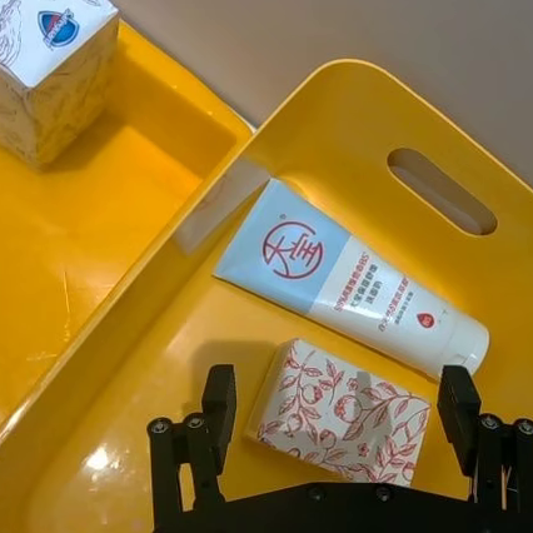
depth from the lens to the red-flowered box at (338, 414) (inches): 11
